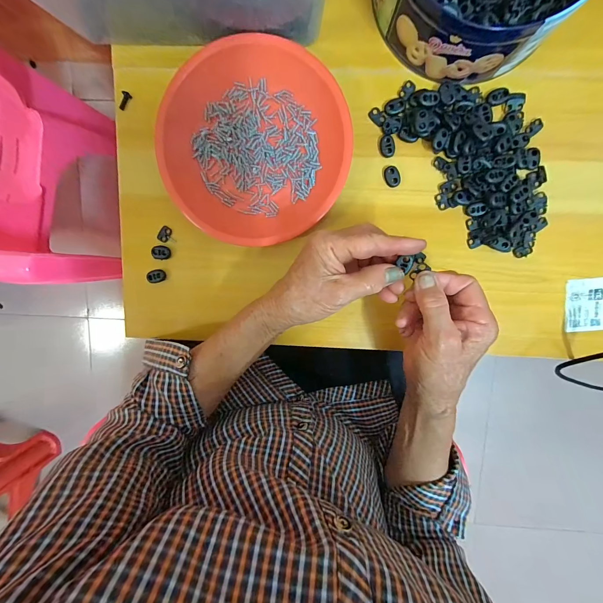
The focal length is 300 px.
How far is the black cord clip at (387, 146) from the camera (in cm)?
31.3
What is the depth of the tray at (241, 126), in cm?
30.9
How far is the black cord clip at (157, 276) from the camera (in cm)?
34.2
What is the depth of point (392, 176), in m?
0.316
